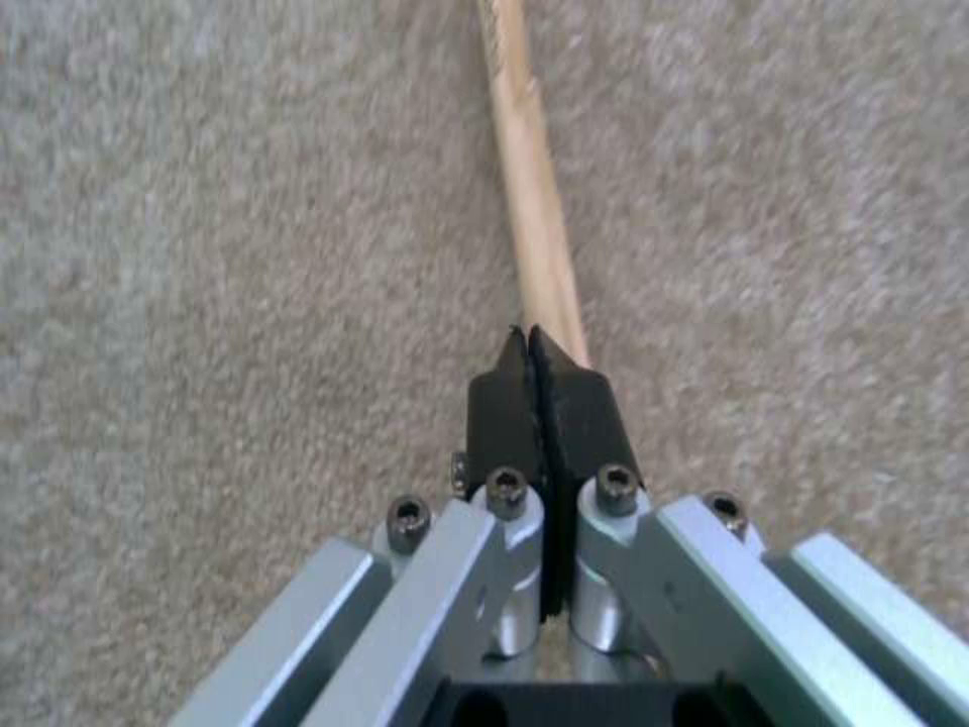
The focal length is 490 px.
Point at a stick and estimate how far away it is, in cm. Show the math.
Pixel: (520, 151)
Edges: (504, 188), (555, 179)
Size in the image = √((555 - 504)² + (188 - 179)²) = 52 px
True size ≈ 1.5 cm
Depth = focal length × true size / size in the image = 490 × 1.5 / 52 = 14.1 cm
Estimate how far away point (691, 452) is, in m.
0.160
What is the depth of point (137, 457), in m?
0.149
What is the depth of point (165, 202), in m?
0.153
